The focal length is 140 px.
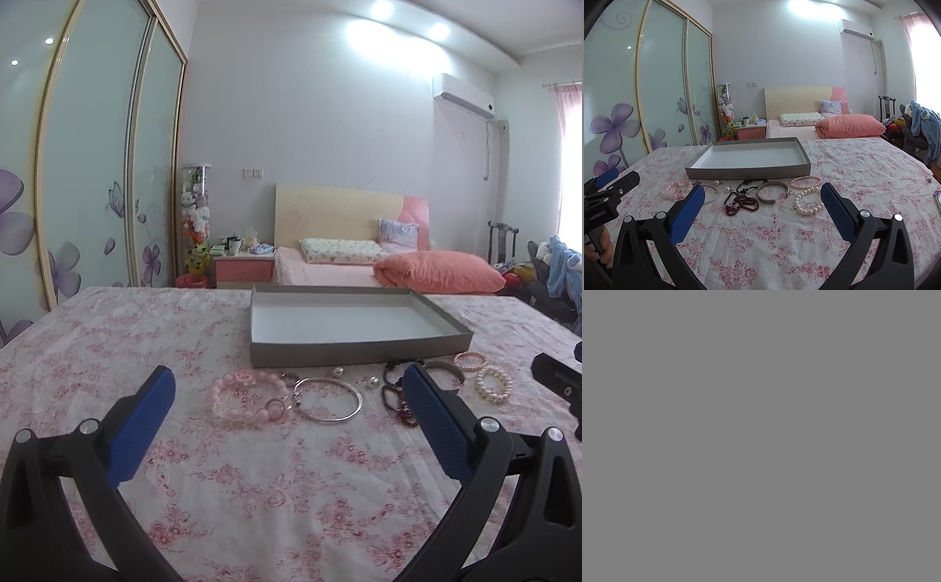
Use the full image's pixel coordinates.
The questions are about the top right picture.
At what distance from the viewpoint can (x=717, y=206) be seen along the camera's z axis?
248mm

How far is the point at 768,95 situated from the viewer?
2.21 metres

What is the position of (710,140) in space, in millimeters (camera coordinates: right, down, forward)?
(-830, -68, 2120)

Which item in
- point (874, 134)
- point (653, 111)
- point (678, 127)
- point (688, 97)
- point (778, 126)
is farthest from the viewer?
point (778, 126)

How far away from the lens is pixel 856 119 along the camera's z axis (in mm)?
1149

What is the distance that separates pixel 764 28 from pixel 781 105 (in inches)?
59.45

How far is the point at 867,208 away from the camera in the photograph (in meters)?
0.18

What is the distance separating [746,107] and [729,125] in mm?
438

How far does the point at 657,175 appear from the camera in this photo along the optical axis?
1.183 ft

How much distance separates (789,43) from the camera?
1.92 m

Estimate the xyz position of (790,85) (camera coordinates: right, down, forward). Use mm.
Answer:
(473, -1006, 2191)

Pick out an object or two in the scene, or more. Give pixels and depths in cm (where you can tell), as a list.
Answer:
- shallow grey box [748, 173]: 32.2 cm
- thin silver bangle [713, 195]
- grey metal cuff [772, 192]: 27.9 cm
- cloth-covered table [865, 174]: 28.3 cm
- small pink pearl bracelet [806, 181]
- pink bead bracelet [675, 190]

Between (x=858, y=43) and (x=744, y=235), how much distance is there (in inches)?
130.59

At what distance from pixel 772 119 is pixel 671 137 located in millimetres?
1599

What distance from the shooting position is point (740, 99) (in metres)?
2.32

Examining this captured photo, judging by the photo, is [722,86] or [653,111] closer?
[653,111]

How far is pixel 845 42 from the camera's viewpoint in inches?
69.62

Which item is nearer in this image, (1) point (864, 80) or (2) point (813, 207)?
(2) point (813, 207)
